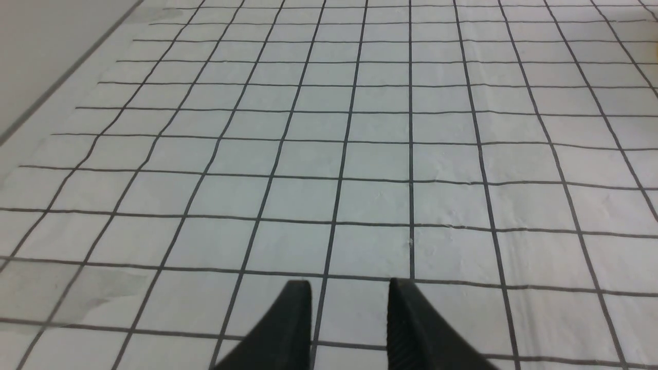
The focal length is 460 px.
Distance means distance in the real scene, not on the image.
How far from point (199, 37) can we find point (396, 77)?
21.3cm

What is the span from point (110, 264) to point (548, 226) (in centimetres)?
25.0

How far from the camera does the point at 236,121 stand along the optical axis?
1.184 feet

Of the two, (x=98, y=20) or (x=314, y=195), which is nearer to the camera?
(x=314, y=195)

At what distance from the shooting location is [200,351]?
222 millimetres

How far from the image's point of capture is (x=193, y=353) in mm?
221

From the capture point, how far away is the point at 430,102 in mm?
369

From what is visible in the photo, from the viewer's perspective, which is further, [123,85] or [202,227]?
[123,85]

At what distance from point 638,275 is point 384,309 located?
135 mm

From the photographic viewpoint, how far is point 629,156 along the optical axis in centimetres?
31.2

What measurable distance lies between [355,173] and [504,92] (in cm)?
15.4

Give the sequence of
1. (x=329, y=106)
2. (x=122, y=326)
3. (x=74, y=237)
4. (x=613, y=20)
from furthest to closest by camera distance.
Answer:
(x=613, y=20)
(x=329, y=106)
(x=74, y=237)
(x=122, y=326)

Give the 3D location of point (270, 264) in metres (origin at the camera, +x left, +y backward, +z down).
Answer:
(0.034, -0.258, 0.041)

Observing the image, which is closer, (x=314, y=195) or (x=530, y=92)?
(x=314, y=195)

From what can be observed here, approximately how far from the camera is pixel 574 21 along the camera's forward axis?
46.3cm

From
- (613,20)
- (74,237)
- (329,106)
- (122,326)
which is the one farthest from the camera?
(613,20)

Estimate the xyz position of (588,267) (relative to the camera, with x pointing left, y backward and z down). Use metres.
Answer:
(-0.136, -0.248, 0.041)

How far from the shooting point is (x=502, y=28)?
0.46 m

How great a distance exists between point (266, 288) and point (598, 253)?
18.1 cm

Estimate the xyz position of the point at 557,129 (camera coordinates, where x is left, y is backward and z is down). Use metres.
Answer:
(-0.162, -0.336, -0.044)

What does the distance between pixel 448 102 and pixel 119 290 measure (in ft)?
0.88

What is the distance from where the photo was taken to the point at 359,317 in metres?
0.23

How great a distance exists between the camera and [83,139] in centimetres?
35.3
